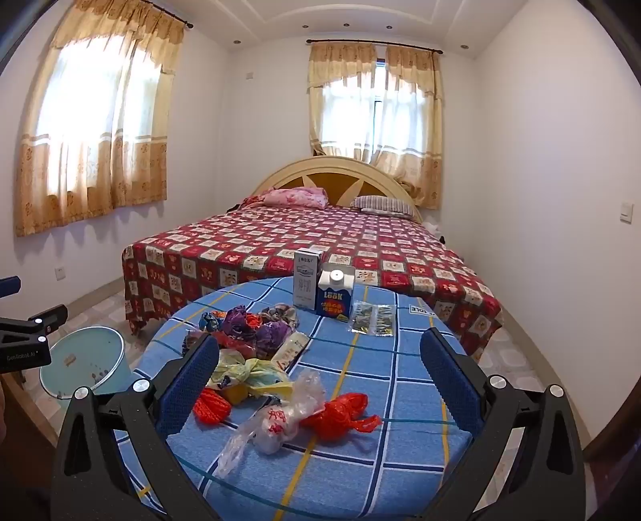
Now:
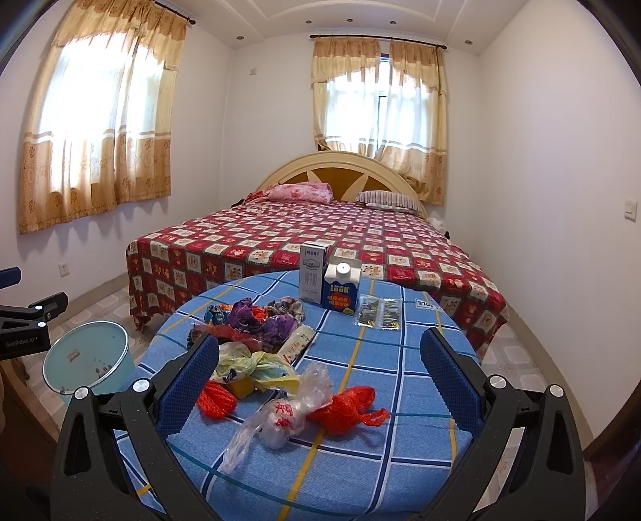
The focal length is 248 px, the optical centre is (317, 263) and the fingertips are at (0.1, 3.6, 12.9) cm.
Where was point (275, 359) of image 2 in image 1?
[268, 366]
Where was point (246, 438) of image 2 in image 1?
[240, 443]
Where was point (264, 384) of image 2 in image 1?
[257, 391]
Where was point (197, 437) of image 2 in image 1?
[192, 442]
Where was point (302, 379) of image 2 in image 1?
[294, 386]
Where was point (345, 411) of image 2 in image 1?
[337, 417]
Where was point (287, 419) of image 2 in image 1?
[280, 425]
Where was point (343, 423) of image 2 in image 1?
[335, 428]
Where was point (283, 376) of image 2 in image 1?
[276, 383]
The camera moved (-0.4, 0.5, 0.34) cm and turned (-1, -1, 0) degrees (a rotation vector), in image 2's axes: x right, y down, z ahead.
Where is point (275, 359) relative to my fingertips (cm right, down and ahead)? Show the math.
Match in image 1: (268, 366)
Lens distortion: small
Corrected for the turn = (268, 366) rotated by (1, 1, 0) degrees = (273, 361)
Parallax in x = 273 - 275 = -2 px, too small to triangulate
Estimated depth: about 31.4 cm
Right of the camera: about -5.7 cm
Down from the camera: about 13.1 cm
Offset = (right, down, depth) - fingertips = (-5.7, 13.1, 31.4) - (0.1, 3.6, 12.9) = (-5.8, 9.5, 18.5) cm
Between the fingers? no
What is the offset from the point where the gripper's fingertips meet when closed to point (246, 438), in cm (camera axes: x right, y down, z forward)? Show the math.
Match in image 1: (240, 443)
Lens distortion: too large to triangulate
Estimated depth: about 21.7 cm
Right of the camera: about -7.9 cm
Down from the camera: about 19.6 cm
Offset = (right, down, depth) - fingertips = (-7.9, 19.6, 21.7) - (0.1, 3.6, 12.9) = (-8.0, 16.0, 8.8) cm
Between the fingers? no
